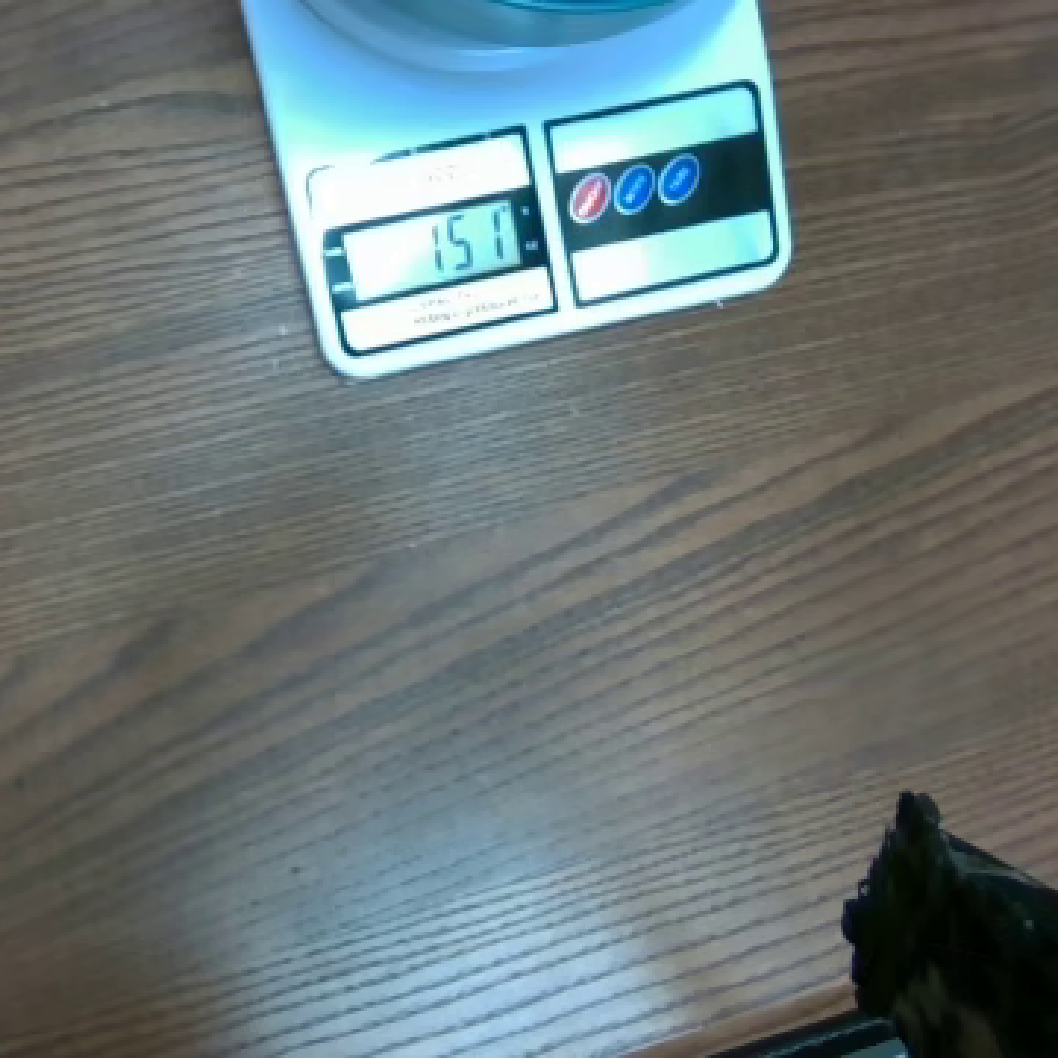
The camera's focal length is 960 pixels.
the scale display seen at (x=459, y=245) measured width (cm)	2
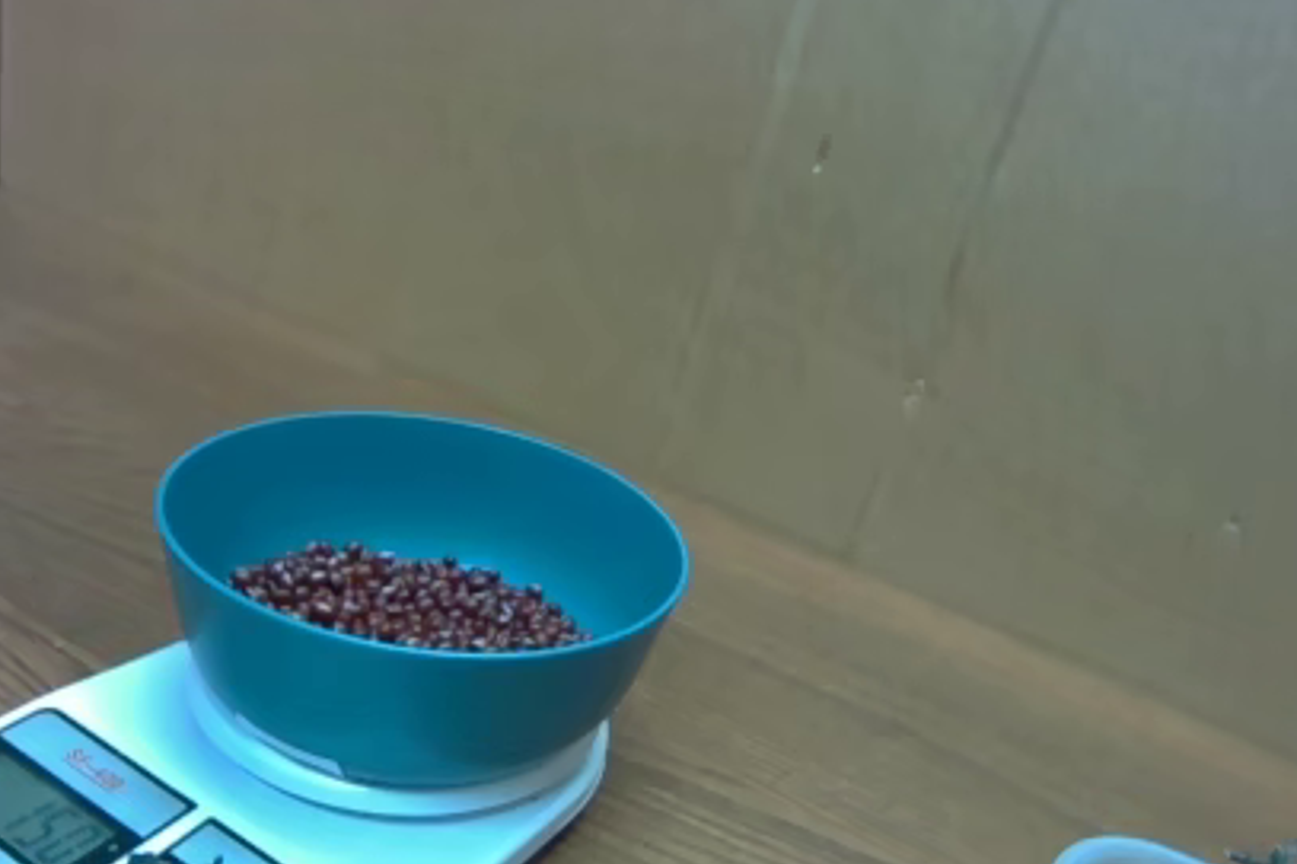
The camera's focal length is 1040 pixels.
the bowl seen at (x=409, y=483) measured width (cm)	15
